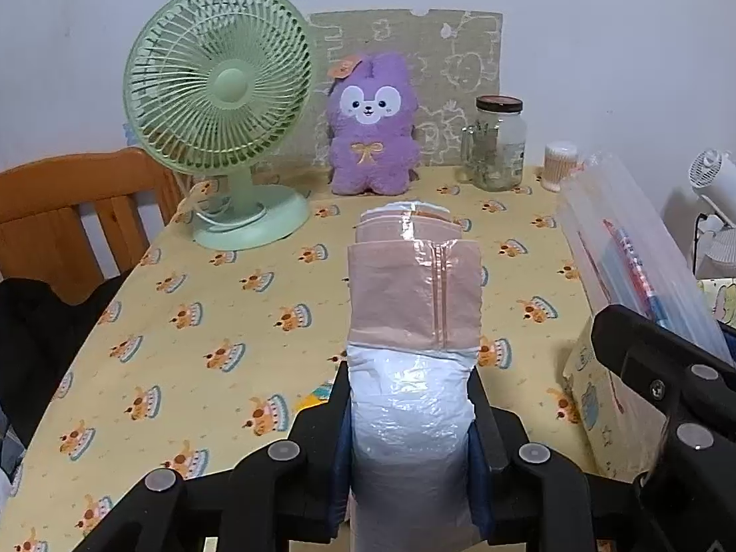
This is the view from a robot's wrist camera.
The purple plush toy near x=371, y=107 and the green desk fan near x=219, y=70 sit about 0.264 m from each other.
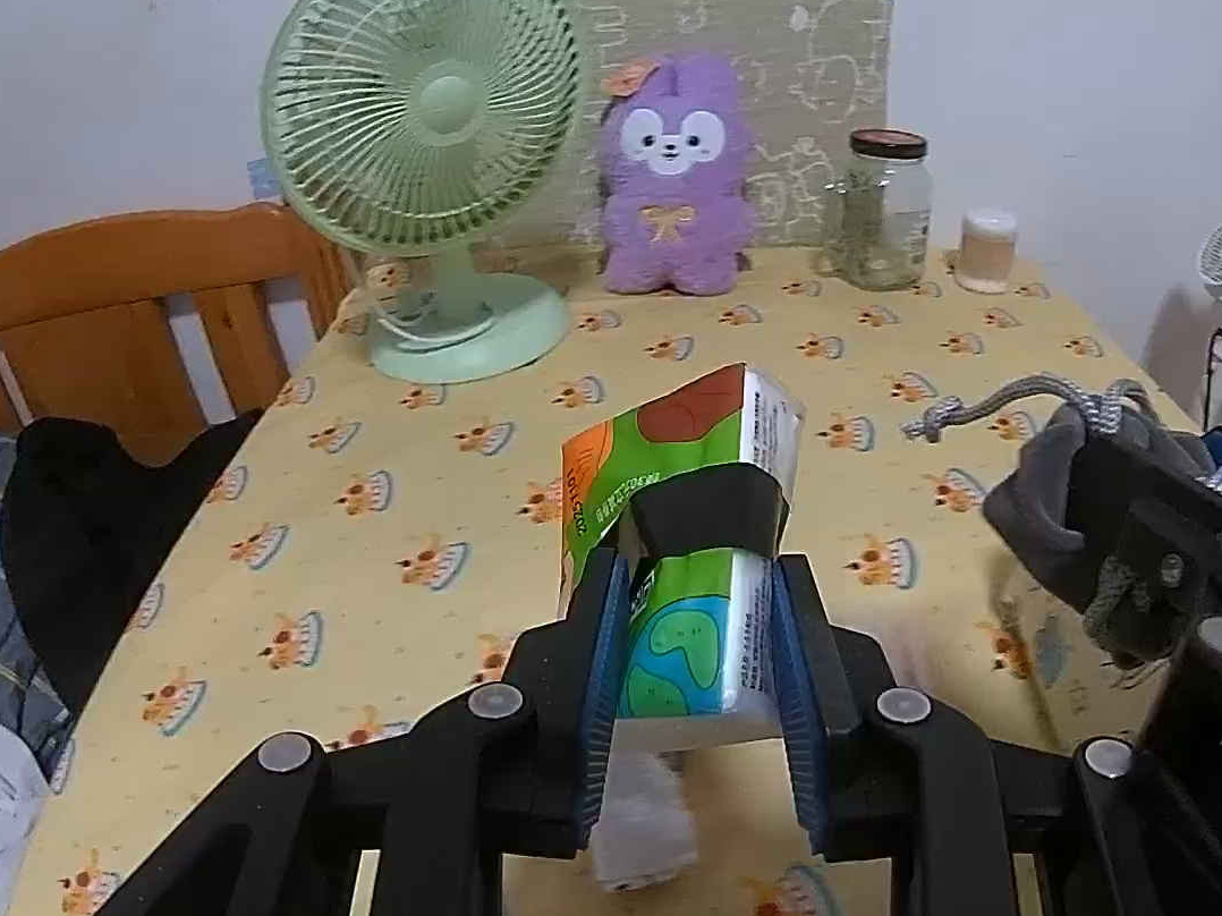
The purple plush bunny near x=679, y=137 and the green desk fan near x=421, y=91 sit about 0.272 m from each other.
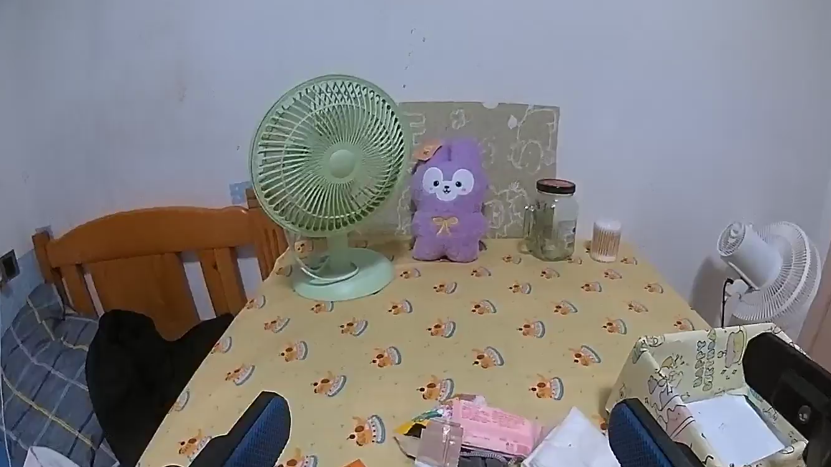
The purple plush near x=448, y=183 and the green fan near x=331, y=149 sit about 0.269 m from each other.
